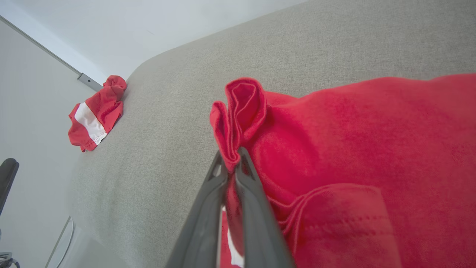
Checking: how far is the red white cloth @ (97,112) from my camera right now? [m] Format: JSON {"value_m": 0.43}
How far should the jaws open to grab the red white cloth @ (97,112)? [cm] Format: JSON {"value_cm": 9}
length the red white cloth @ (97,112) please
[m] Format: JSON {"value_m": 0.22}
